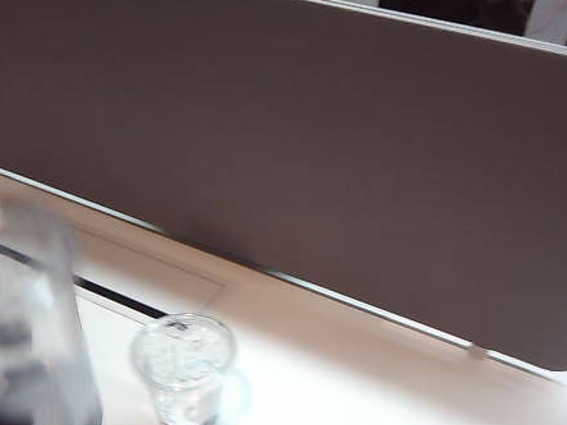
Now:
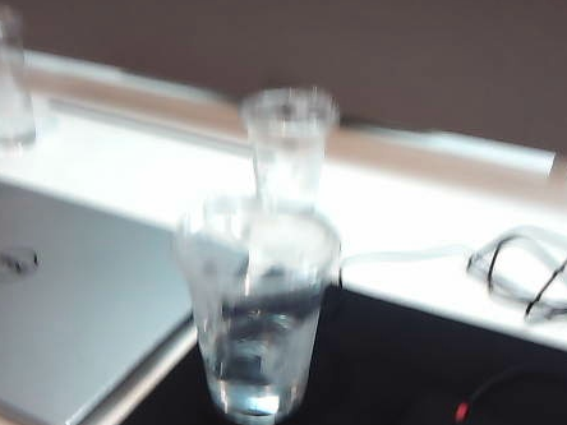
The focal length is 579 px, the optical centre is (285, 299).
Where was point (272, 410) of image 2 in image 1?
out of view
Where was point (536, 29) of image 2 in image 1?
[447, 244]
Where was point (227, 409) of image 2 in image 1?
out of view
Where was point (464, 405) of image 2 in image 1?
out of view
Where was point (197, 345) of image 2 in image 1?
out of view
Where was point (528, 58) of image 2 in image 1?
[439, 264]
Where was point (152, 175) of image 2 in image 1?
hidden
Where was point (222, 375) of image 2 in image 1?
out of view
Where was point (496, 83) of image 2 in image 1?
[410, 278]
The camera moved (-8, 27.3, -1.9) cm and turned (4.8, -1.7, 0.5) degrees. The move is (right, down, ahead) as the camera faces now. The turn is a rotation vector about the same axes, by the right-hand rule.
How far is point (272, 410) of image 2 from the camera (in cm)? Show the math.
Match in image 1: out of view, so can't triangulate
Depth ~ 36.2 cm
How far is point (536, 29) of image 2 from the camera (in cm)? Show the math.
Match in image 1: (447, 244)
Lens distortion: small
With the camera's turn undone = (447, 244) rotated by (-4.8, 1.7, -0.5) degrees = (465, 291)
Shift in y = 291 - 29 = 262 px
Pixels from centre = 291 - 299 = -8 px
Depth = (focal length * move down - pixels from centre * move ahead) / shift = (579 * 27.3 - (-8) * (-1.9)) / 262 = (15806.7 - 15.2) / 262 = 15791.5 / 262 = 60.3 cm
